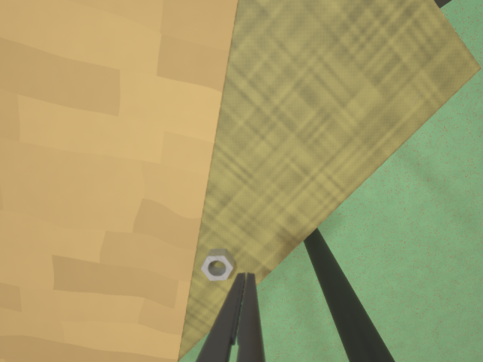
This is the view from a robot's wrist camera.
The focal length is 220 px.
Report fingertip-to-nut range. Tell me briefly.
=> Around 0.067 m, I'd say.
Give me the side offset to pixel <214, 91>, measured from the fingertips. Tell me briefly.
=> Maybe 0.023 m to the left.
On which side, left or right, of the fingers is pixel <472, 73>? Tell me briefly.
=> Right, that's it.
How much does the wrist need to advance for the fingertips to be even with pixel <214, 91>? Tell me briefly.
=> 0.055 m forward.
